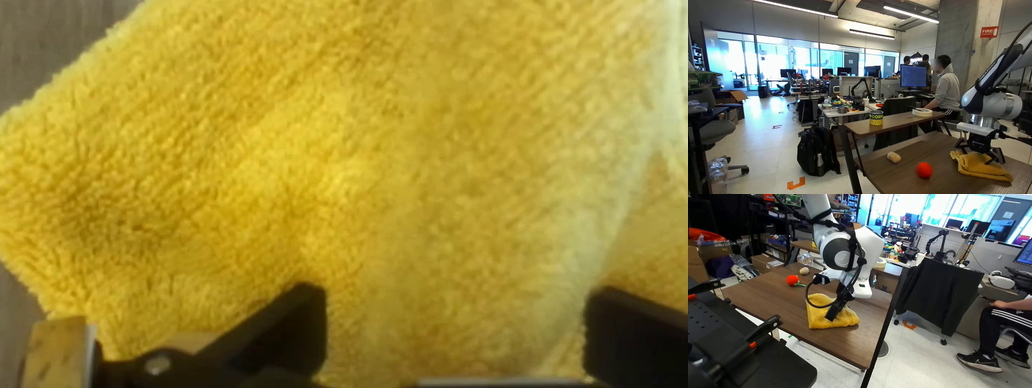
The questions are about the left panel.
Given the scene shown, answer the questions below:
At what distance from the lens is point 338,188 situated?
13.0 cm

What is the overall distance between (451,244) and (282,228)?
41 millimetres

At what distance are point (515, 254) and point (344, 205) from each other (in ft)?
0.137

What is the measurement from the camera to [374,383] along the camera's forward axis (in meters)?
0.138

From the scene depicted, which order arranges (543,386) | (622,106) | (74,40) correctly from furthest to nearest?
(74,40) → (622,106) → (543,386)

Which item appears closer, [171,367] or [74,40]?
[171,367]

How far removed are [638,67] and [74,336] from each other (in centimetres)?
12.6

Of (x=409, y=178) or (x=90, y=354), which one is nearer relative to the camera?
(x=90, y=354)

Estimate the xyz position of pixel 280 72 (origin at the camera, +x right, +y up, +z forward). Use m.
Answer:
(-0.014, 0.028, 0.123)

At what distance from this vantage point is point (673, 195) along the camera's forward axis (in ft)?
0.428

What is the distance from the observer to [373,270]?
133 millimetres

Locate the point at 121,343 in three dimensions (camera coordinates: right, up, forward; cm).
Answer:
(-5.4, -3.6, 13.1)

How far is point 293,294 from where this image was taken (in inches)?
5.03

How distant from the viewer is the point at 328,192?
0.130 meters

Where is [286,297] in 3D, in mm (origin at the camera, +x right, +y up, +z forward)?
(-14, -25, 127)

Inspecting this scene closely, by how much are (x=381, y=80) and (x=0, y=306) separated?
0.386 ft

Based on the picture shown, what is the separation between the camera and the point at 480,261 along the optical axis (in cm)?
12.7

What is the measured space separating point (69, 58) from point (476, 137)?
0.103 meters

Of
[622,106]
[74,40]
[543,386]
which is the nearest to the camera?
[543,386]

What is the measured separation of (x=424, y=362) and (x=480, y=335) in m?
0.016

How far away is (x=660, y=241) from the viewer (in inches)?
5.22

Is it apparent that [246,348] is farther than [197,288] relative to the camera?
No

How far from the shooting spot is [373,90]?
0.409 ft
